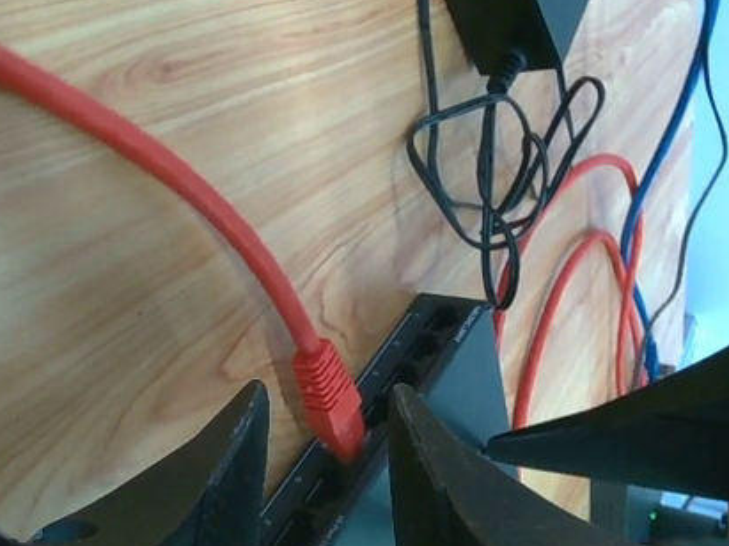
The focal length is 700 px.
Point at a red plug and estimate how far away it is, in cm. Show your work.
Position in the image: (332, 403)
Opposite edges: (306, 415), (356, 390)
Apparent span = √((356 - 306)² + (415 - 390)²) = 56 px
Physical span ≈ 1.5 cm
Depth = focal length × physical span / apparent span = 700 × 1.5 / 56 = 18.8 cm
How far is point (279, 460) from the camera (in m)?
0.18
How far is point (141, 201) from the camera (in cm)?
13.7
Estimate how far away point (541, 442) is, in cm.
22.3
